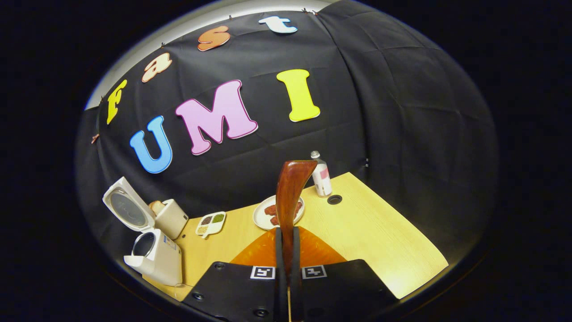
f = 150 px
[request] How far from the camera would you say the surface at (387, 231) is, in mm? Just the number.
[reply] 267
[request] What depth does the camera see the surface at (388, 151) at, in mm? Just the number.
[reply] 630
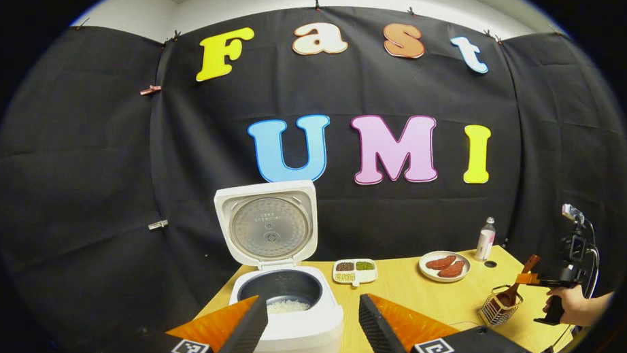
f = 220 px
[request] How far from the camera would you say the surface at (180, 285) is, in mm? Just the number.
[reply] 830
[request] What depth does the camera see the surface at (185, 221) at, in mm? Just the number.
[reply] 883
